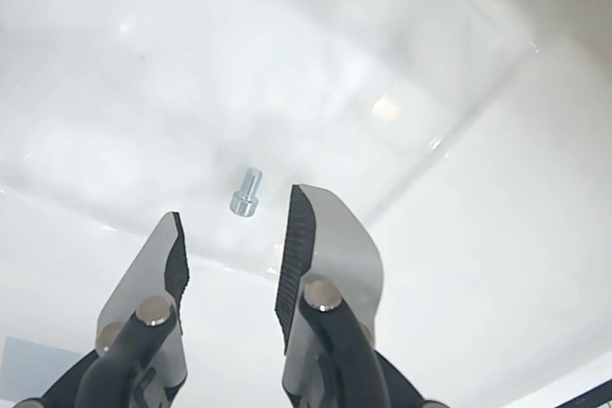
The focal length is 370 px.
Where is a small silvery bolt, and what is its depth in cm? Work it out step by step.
Position in the image: (244, 200)
Edge pixels: (239, 215), (256, 168)
Size in pixels = sqrt((256 - 239)^2 + (215 - 168)^2) = 50 px
True size ≈ 2.5 cm
Distance = focal length * true size / size in pixels = 370 * 2.5 / 50 = 18.5 cm
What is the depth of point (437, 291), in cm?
25.2
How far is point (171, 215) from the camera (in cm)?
12.2
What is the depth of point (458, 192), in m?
0.198
